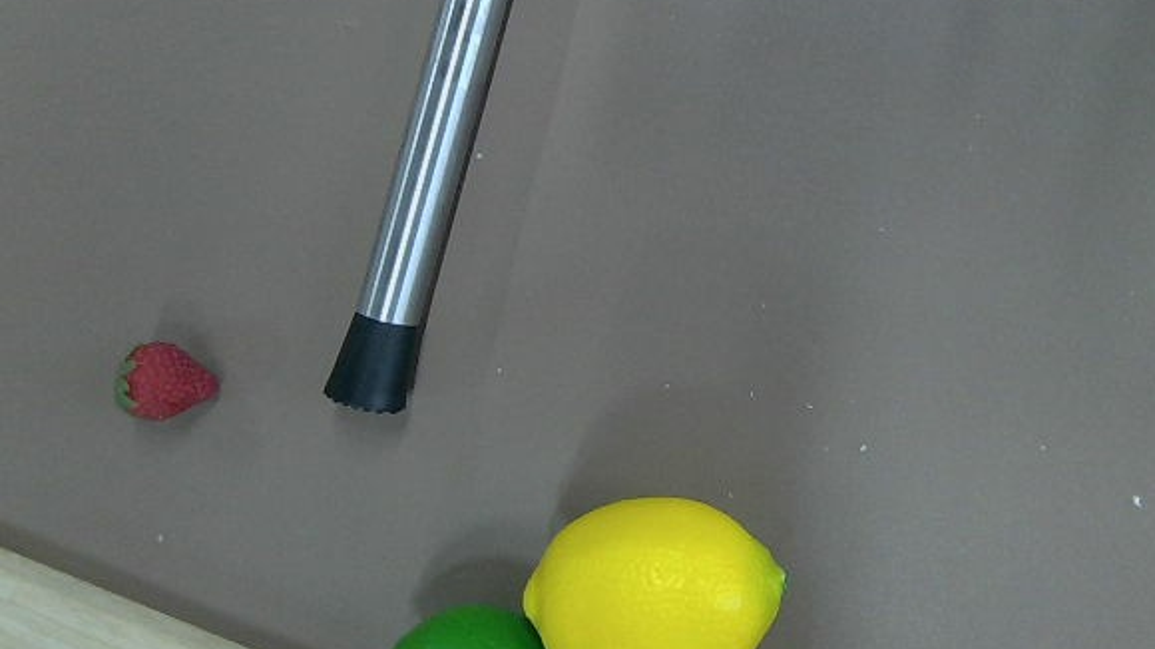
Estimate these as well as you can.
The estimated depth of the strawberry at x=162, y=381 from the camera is thirty-seven centimetres.
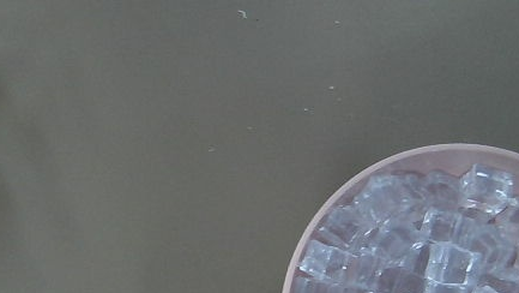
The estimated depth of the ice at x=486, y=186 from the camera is thirty-five centimetres.
